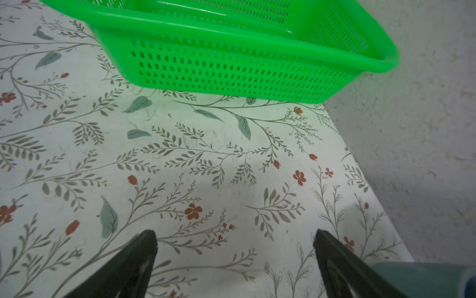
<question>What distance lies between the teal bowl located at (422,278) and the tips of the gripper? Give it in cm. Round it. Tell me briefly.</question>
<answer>The teal bowl located at (422,278) is located 15 centimetres from the end effector's fingertips.</answer>
